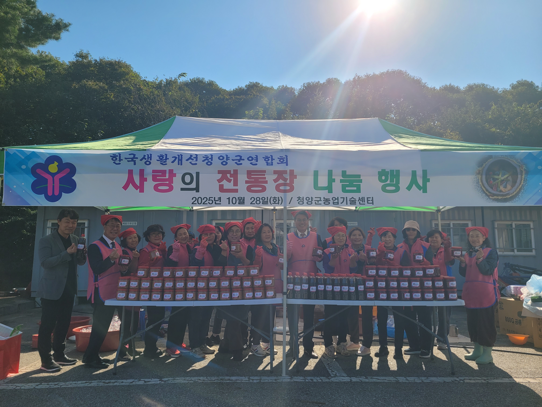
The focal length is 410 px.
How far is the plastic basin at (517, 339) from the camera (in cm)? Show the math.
Opposite edges: (506, 334), (529, 336)
Actual size ≈ 30.9 cm
Apparent size = √((529 − 506)² + (336 − 334)²) = 23 px
Distance from the camera = focal length × actual size / apparent size = 410 × 30.9 / 23 = 550.8 cm
